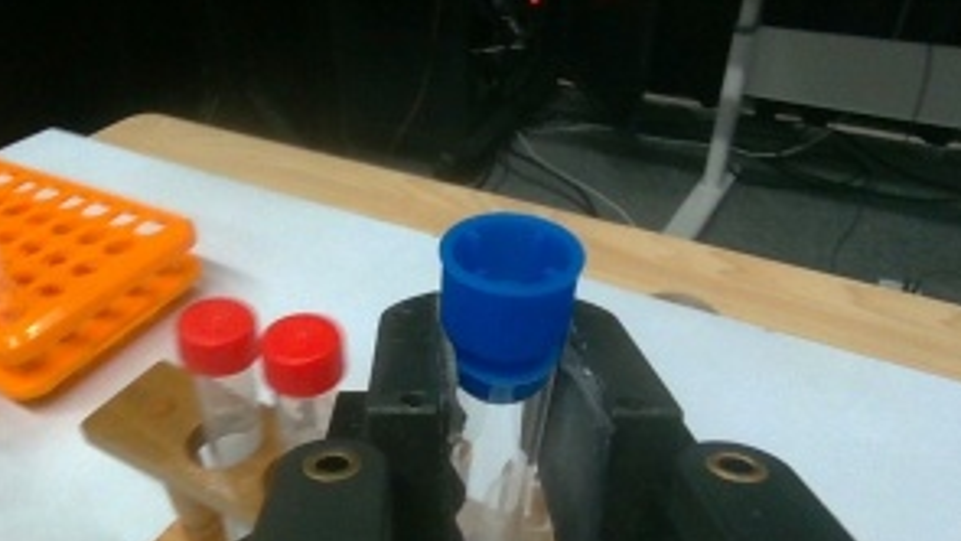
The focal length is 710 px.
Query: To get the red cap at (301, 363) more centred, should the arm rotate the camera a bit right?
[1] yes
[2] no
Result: 2
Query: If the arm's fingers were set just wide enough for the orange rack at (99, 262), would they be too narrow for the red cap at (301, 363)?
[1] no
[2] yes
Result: 1
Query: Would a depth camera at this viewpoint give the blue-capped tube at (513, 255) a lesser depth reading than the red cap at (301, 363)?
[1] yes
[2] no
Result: 1
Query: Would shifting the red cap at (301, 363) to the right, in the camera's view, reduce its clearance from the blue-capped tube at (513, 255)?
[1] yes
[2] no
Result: 1
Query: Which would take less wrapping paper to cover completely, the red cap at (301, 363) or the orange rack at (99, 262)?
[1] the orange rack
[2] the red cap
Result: 2
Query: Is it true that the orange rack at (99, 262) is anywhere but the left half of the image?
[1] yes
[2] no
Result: 2
